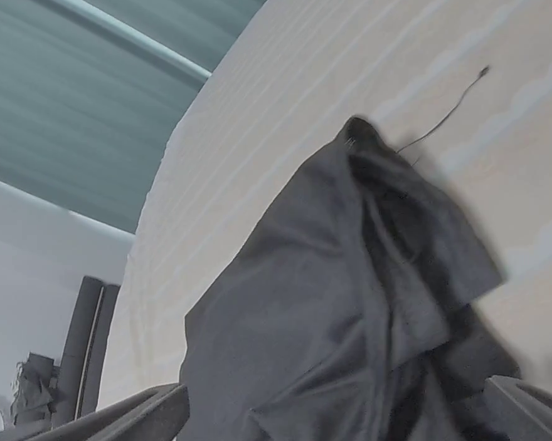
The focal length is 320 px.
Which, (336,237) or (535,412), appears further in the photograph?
(336,237)

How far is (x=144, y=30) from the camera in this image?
56.83 inches

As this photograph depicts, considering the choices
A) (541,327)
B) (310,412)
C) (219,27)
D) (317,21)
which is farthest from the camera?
(219,27)

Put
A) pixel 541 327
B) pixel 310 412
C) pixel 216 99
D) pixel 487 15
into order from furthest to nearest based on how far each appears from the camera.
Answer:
pixel 216 99
pixel 487 15
pixel 310 412
pixel 541 327

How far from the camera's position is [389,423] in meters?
0.124

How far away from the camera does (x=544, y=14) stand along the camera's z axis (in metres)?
0.140

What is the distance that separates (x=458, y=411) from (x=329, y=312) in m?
0.092

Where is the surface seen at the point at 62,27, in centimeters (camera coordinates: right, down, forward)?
(-112.0, -96.9, 138.5)

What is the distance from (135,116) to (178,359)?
70.03 inches

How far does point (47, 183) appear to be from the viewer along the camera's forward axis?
2173 mm

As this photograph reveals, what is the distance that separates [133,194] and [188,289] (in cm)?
208.1

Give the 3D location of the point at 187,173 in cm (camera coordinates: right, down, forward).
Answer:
(-22.2, -11.7, 80.6)

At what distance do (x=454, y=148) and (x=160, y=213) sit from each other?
2.847ft

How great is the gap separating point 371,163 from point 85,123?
7.061ft

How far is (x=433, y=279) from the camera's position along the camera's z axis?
0.141m

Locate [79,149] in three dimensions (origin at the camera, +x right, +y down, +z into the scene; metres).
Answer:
(-1.296, -0.460, 1.986)

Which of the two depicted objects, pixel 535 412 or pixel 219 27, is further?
pixel 219 27

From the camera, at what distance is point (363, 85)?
0.283 m

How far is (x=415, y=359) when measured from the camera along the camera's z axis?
0.129 meters

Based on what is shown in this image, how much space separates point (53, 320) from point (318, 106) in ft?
8.079

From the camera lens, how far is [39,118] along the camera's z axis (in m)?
1.785

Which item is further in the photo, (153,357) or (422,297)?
(153,357)

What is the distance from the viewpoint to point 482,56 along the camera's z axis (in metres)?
0.176
